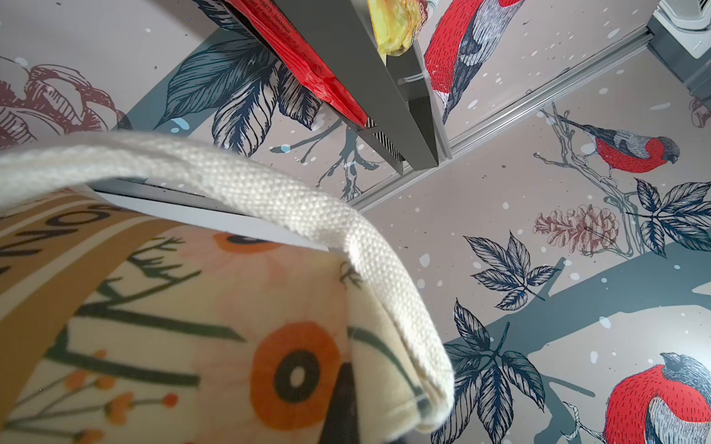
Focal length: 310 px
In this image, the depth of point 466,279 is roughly 84.8 cm.
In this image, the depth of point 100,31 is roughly 28.5 cm.
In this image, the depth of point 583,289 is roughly 74.2 cm.
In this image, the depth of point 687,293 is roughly 66.7 cm.
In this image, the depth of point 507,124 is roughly 83.4 cm.
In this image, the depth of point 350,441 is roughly 6.6 cm.
